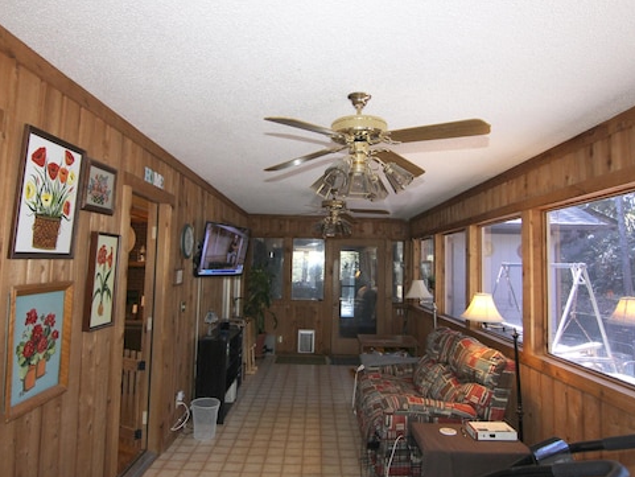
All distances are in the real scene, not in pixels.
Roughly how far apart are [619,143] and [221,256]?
3837 mm

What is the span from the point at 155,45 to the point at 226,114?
29.8 inches

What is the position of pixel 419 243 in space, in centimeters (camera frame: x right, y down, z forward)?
(173, 9, 697)

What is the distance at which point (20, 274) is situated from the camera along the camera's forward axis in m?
1.70

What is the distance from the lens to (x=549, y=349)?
3.13m

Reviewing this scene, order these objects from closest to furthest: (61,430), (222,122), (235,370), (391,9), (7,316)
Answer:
(391,9) → (7,316) → (61,430) → (222,122) → (235,370)

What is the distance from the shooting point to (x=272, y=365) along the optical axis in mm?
6428

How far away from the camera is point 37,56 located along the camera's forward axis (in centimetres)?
168

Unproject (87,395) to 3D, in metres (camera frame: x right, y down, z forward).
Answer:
(-1.26, 0.86, 2.22)

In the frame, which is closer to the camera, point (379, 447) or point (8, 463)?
point (8, 463)

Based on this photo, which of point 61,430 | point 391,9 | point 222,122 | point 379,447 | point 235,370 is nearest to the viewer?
point 391,9

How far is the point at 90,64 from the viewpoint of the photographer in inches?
69.8

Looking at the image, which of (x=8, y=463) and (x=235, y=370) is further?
(x=235, y=370)

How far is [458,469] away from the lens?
2261 millimetres

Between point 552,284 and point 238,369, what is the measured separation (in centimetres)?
348

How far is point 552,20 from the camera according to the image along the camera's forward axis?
1411 mm

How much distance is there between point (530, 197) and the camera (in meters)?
3.23

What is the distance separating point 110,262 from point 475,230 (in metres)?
3.59

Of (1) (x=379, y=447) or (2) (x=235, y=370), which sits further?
(2) (x=235, y=370)

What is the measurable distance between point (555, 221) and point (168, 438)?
11.9 feet

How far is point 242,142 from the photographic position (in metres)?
2.90

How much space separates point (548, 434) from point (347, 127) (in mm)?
2729

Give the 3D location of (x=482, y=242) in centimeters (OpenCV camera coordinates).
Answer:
(177, 4, 442)
